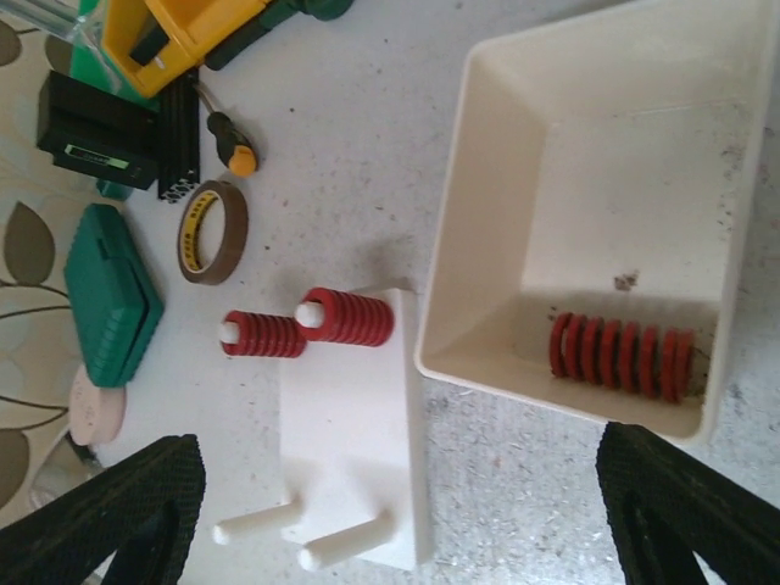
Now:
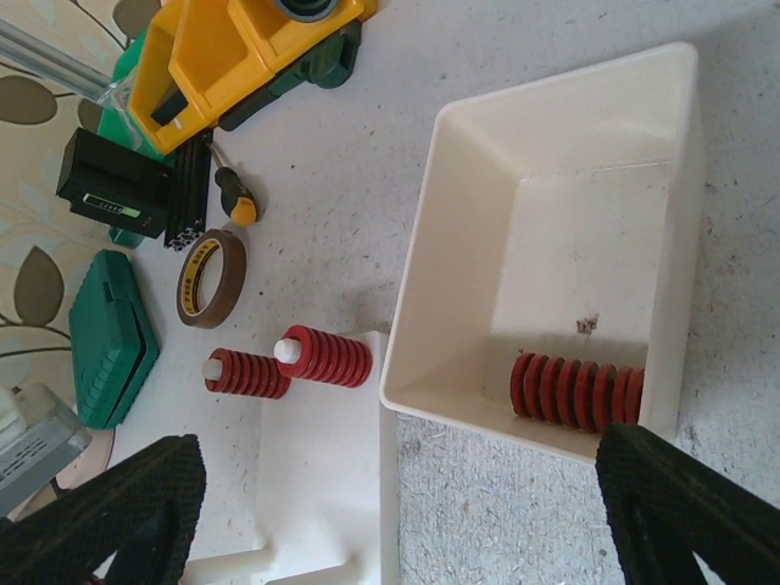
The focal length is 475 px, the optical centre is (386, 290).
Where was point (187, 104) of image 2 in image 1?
[168, 40]
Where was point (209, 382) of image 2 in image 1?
[225, 345]
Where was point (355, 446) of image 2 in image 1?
[380, 405]
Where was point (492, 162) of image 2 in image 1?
[524, 106]
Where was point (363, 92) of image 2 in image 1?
[367, 24]
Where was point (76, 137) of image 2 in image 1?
[49, 81]
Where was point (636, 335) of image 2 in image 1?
[680, 292]
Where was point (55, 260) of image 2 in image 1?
[42, 216]
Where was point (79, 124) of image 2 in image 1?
[50, 66]
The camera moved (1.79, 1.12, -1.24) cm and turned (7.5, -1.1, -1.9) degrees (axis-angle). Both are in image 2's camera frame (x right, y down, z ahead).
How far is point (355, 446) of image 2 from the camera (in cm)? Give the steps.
Same point in image 1: (380, 405)
Lens distortion: small
With the camera's turn undone = (380, 405) rotated by (-7.5, 1.1, 1.9) degrees = (384, 473)
Shift in x = 384 - 355 = 29 px
Pixels from centre = 384 - 386 = -2 px
Depth = (focal length * move right - pixels from centre * move ahead) / shift = (475 * 1.79 - (-2) * (-1.24)) / 29 = (850.25 - 2.48) / 29 = 847.77 / 29 = 29.2 cm
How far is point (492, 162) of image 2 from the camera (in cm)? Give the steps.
Same point in image 1: (524, 106)
Lens distortion: small
With the camera's turn undone = (524, 106) rotated by (-7.5, 1.1, 1.9) degrees = (533, 178)
Shift in x = 533 - 492 = 41 px
Pixels from centre = 533 - 386 = 147 px
Depth = (focal length * move right - pixels from centre * move ahead) / shift = (475 * 1.79 - 147 * (-1.24)) / 41 = (850.25 - (-182.28)) / 41 = 1032.53 / 41 = 25.2 cm
